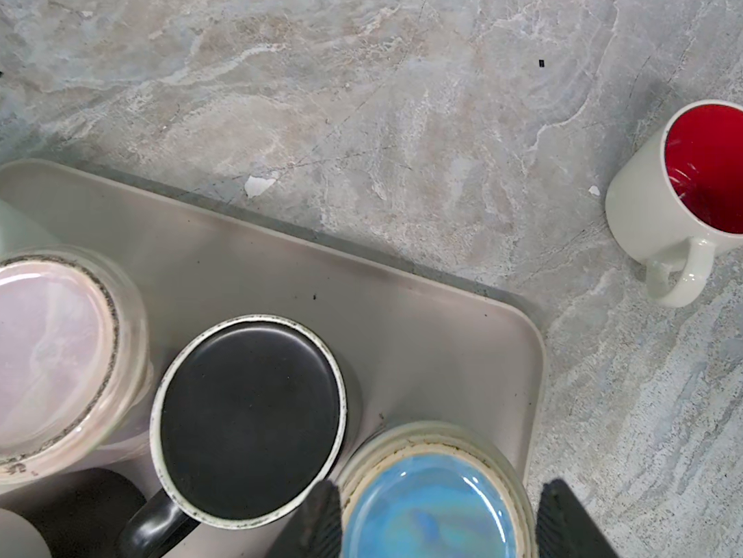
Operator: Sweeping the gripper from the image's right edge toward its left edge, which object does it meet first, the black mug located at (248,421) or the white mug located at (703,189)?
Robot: the white mug
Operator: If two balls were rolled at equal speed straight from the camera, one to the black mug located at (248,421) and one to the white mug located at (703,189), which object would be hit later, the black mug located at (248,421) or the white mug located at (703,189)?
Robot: the white mug
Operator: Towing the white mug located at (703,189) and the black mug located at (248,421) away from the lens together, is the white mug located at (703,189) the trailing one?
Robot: no
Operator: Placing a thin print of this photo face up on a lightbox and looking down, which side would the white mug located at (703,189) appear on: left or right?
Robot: right
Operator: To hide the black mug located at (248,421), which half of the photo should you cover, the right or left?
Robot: left
